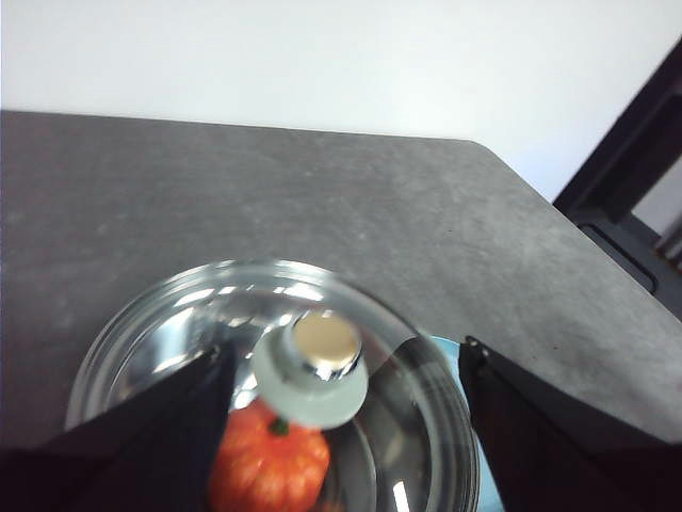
1. fingertips—the pumpkin at (x=268, y=470) distance? I need it in centimetres.
The fingertips are 20.3 centimeters from the pumpkin at (x=268, y=470).
